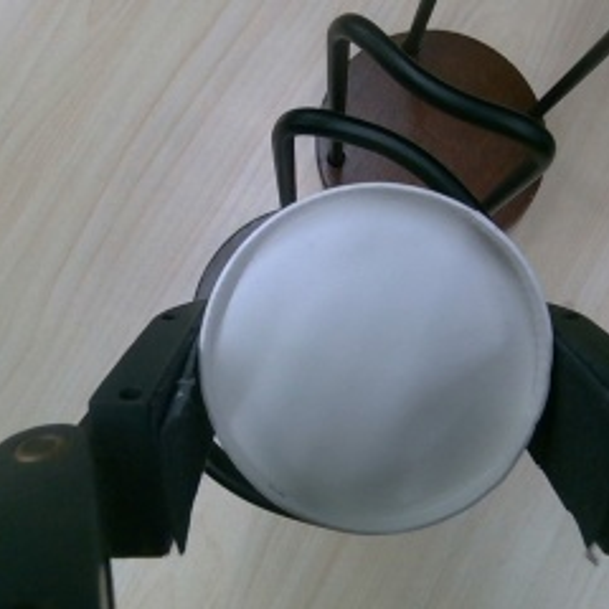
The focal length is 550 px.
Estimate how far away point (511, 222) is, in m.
0.252
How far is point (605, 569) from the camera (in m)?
0.250
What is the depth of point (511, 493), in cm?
25.2
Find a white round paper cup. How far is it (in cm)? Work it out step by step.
Location: (379, 353)
Endpoints: (218, 279), (529, 435)
Size in pixels = √((529 − 218)² + (435 − 279)²) = 348 px
True size ≈ 5.3 cm
Distance = focal length × true size ÷ size in pixels = 550 × 5.3 ÷ 348 = 8.4 cm
